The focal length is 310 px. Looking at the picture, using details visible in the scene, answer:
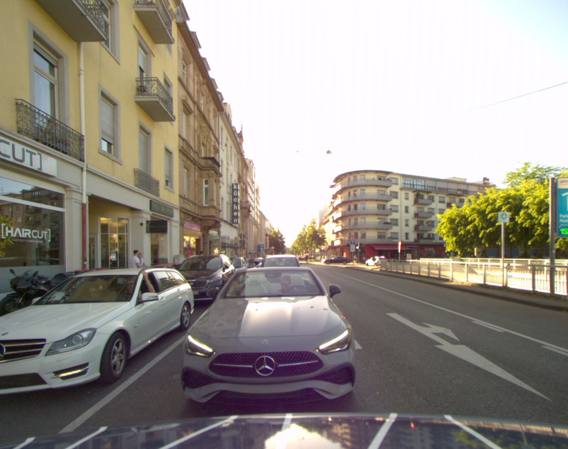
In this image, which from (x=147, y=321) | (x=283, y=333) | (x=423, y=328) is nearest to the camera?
(x=283, y=333)

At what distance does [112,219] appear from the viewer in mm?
13807

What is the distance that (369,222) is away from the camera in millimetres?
61156

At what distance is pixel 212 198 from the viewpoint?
2425cm

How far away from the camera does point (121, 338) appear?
405 centimetres

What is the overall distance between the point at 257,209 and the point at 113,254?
2183 inches

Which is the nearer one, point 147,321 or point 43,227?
point 147,321

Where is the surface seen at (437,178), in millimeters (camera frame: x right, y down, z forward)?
(33794, -9809, 68610)

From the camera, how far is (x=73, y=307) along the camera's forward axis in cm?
542

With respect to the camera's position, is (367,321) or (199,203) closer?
(367,321)

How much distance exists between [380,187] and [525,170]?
24489 mm

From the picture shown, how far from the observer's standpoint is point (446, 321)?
24.3ft

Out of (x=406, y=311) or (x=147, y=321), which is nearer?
(x=147, y=321)

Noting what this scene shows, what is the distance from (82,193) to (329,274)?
1832cm

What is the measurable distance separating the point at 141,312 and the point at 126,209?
10.5 meters

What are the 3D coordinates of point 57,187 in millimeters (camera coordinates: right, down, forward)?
(-6687, -1037, 9456)

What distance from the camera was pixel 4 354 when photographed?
125 inches

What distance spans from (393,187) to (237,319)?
213 feet

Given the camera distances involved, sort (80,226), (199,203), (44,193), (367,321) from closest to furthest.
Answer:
(367,321) → (44,193) → (80,226) → (199,203)

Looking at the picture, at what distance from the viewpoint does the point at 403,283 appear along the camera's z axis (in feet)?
57.5

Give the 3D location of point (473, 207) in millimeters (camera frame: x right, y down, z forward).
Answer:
(18512, -1602, 30201)

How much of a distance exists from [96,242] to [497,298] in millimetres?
16225

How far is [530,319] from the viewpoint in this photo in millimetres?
7691
